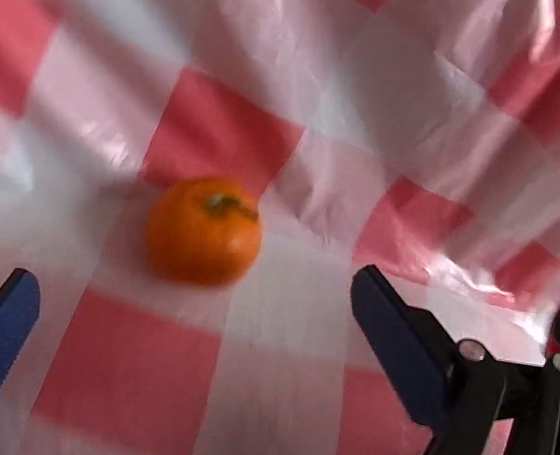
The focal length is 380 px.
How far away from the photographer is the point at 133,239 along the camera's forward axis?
151mm

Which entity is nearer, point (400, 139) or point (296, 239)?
point (400, 139)

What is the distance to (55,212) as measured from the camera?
0.455 feet

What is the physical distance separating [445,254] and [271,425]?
0.14 m

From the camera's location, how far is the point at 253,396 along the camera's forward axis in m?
0.14

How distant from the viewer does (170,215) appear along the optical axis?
0.443 feet

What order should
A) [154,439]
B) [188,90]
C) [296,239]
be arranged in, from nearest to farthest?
[154,439]
[188,90]
[296,239]

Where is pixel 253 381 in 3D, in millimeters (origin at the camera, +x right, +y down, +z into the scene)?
(-8, 60, 141)

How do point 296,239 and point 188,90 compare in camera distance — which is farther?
point 296,239

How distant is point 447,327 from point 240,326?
12.4 cm

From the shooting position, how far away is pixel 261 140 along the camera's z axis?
0.16m

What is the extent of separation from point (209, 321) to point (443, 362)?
0.10 metres

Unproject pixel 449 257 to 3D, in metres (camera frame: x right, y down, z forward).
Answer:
(0.104, 0.021, 0.216)

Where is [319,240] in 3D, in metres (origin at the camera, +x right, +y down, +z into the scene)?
(0.020, 0.007, 0.191)

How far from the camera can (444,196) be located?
0.602ft

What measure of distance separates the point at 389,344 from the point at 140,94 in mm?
127

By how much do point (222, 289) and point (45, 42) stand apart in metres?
0.12

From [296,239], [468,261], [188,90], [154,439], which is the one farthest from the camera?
[468,261]

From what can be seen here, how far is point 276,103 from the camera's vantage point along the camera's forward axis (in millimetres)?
145

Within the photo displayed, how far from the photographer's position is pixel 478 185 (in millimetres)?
176

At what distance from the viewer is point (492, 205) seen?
18.2 centimetres

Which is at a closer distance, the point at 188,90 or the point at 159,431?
the point at 159,431

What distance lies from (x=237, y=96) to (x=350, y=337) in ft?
0.39
